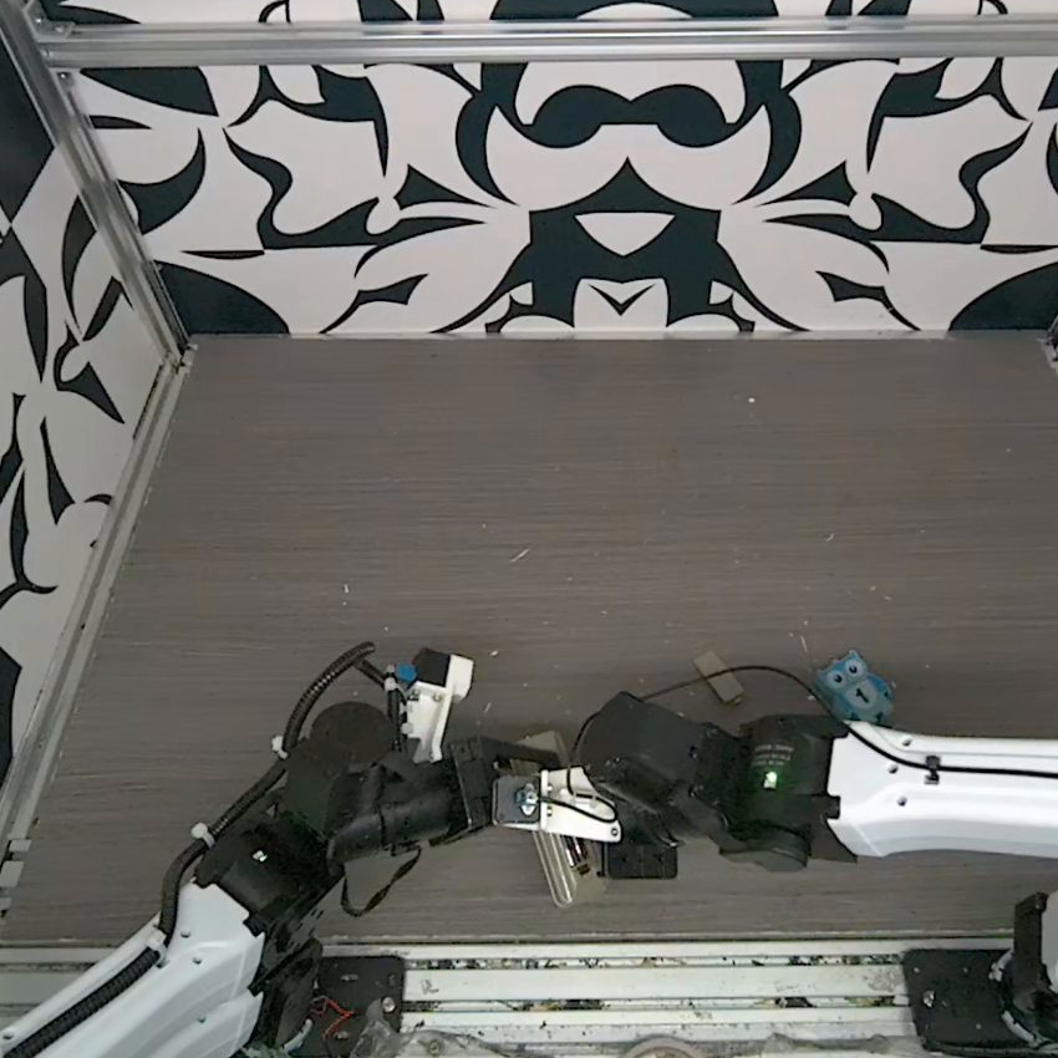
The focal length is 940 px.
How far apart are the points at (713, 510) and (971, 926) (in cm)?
45.7
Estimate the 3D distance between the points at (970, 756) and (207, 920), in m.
0.46
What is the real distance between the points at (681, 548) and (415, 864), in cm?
44.5
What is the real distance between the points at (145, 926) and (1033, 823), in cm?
50.8
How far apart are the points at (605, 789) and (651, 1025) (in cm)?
22.7
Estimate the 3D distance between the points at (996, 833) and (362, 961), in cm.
53.1
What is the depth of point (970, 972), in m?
0.77
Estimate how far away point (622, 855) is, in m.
0.67
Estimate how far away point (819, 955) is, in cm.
78.8
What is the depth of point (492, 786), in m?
0.74
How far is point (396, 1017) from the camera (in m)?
0.74
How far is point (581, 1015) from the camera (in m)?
0.76
